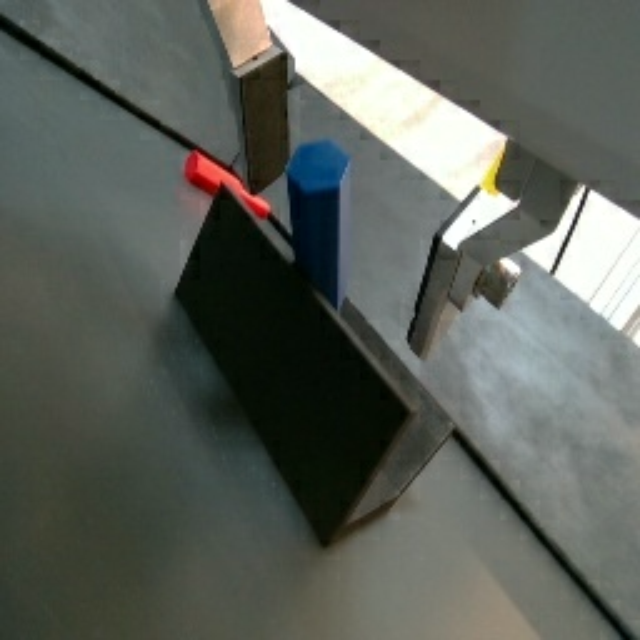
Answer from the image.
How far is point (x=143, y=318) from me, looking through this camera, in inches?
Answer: Point (x=143, y=318) sits about 6.4 in away.
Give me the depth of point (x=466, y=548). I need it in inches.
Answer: Maybe 8.1 in.
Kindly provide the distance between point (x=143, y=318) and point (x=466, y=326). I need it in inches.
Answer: It's about 12.6 in.
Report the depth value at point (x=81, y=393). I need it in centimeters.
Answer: 11.5 cm or so.
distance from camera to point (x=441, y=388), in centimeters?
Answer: It's roughly 35.7 cm from the lens.
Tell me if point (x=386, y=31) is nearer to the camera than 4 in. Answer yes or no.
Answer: Yes
